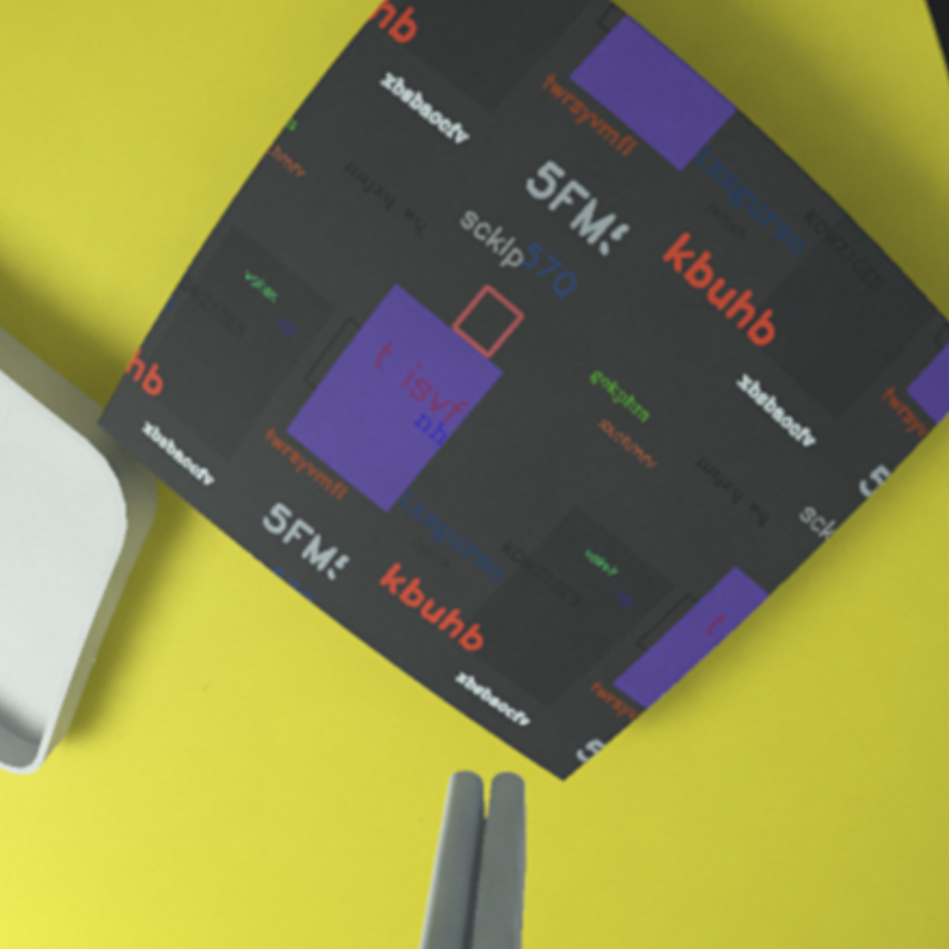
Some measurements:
pixel (401, 818) L-R distance from jaws:
Left: 0.05m
the box at (532, 355) alignment move from the gripper's centerline:
Right: 0.00m and up: 0.04m
lateral and vertical gripper move to pixel (589, 76):
Right: 0.02m and up: 0.11m
claw alignment to pixel (621, 46):
Right: 0.02m and up: 0.12m
